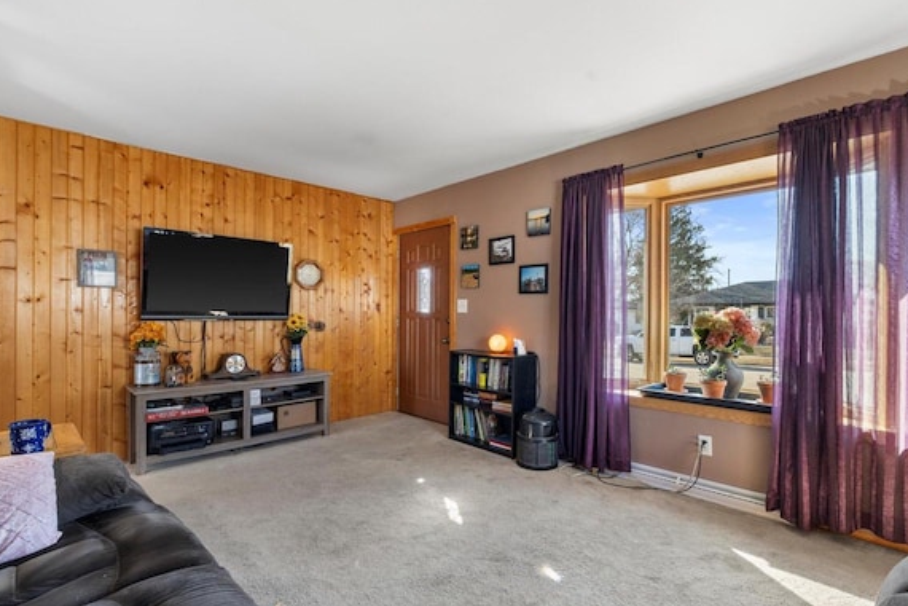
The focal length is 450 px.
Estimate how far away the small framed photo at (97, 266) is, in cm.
333.4
